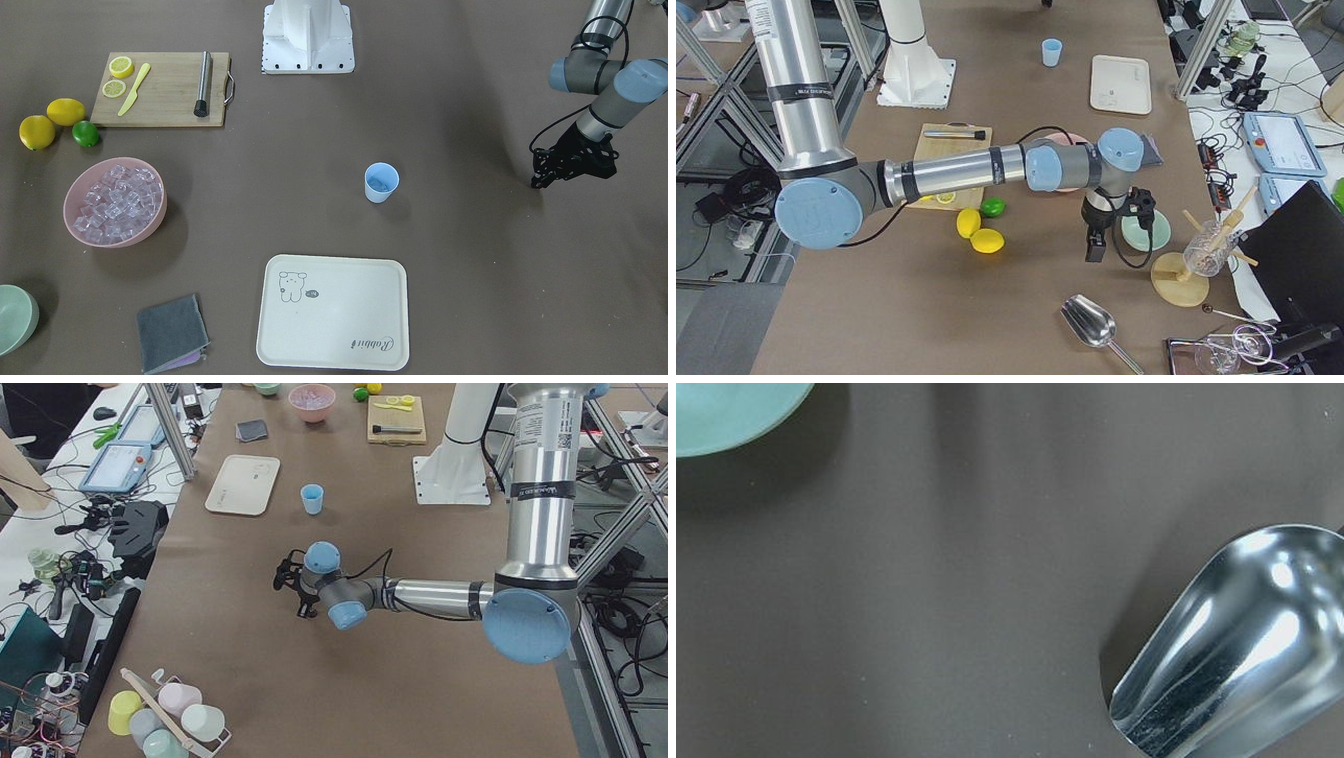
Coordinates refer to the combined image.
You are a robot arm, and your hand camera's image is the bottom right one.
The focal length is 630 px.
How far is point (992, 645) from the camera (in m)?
0.336
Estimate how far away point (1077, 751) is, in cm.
34.2
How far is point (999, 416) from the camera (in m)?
0.335
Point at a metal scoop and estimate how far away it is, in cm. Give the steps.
Pixel: (1258, 652)
Edges: (1243, 535), (1343, 696)
Span in the image = √((1343 - 1243)² + (696 - 535)²) = 190 px
True span ≈ 9.9 cm
Depth = focal length × true span / span in the image = 630 × 9.9 / 190 = 32.8 cm
